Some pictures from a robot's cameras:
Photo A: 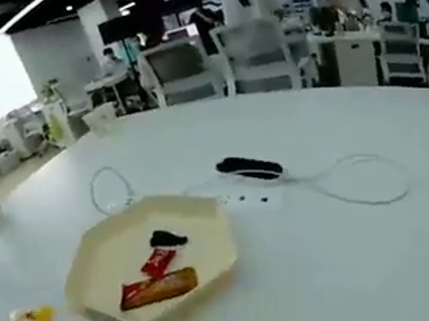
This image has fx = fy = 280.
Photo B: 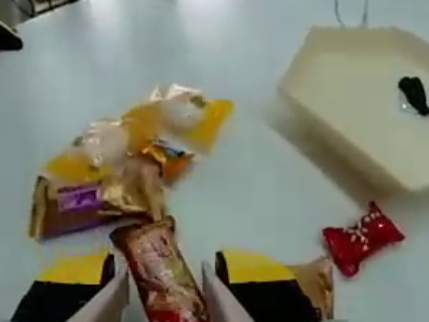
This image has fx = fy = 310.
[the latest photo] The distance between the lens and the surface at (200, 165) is one hundred ninety-eight millimetres.
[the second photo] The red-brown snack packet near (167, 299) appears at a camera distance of one hundred twenty-seven millimetres.
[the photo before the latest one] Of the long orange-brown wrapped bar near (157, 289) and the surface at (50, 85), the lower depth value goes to the long orange-brown wrapped bar near (157, 289).
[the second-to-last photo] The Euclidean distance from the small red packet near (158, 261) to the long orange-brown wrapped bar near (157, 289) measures forty-one millimetres.
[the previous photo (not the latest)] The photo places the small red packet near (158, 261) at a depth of two hundred ninety millimetres.
